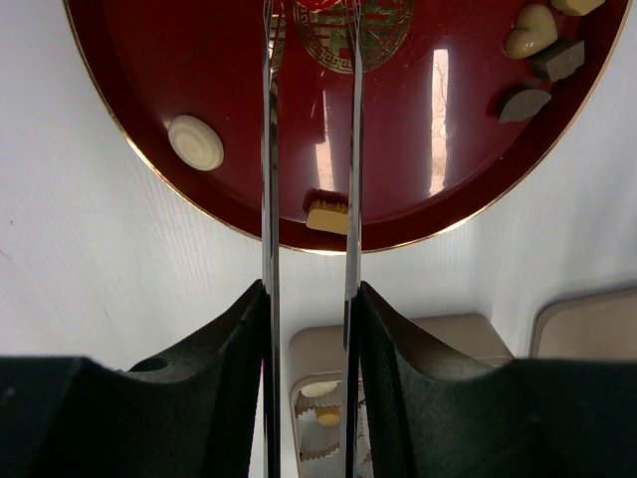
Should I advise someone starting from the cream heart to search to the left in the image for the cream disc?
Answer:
yes
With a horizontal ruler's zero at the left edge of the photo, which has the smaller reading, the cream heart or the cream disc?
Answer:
the cream disc
